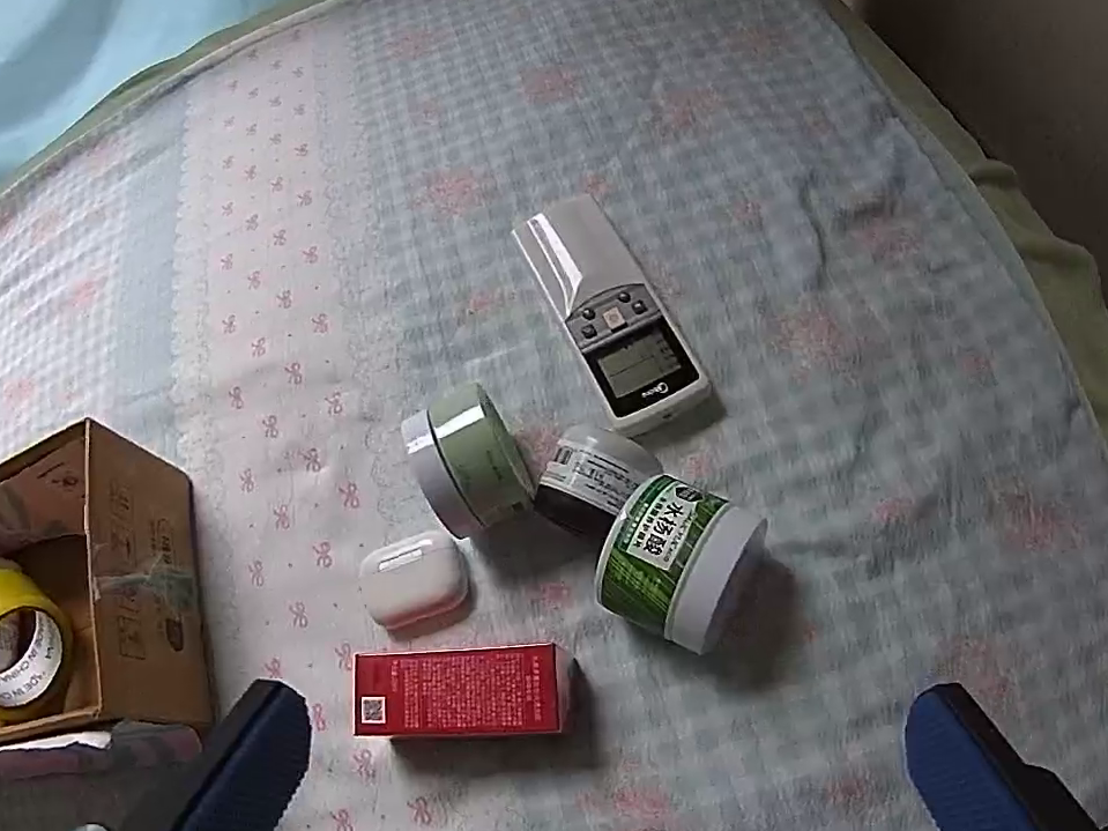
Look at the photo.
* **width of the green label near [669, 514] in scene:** 1.3 in.
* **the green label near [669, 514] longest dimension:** 2.5 in.
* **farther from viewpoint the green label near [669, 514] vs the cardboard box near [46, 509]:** The cardboard box.
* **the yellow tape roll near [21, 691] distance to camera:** 13.6 in.
